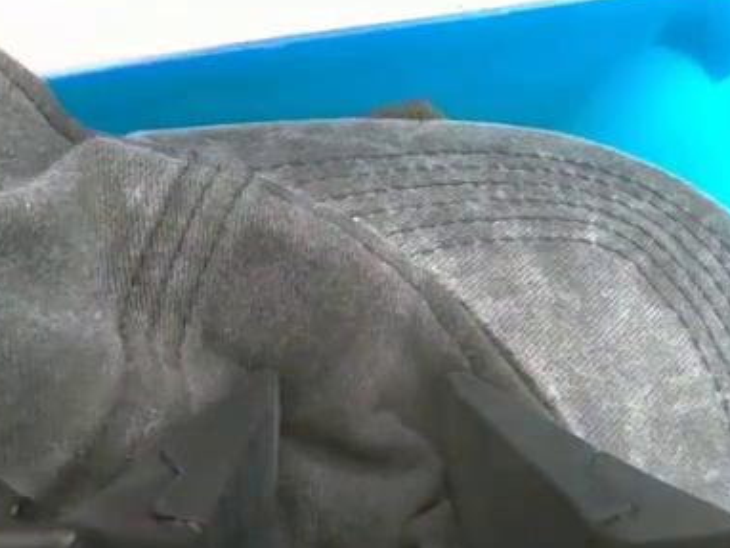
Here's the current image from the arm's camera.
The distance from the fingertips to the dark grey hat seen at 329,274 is 2.6 centimeters.
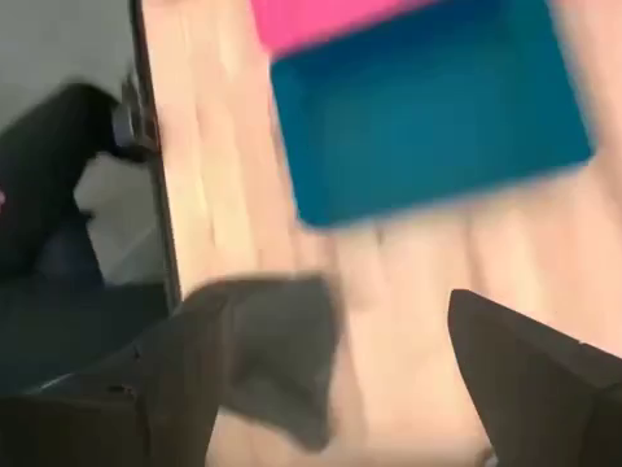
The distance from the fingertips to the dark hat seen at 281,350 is 36.0 centimeters.
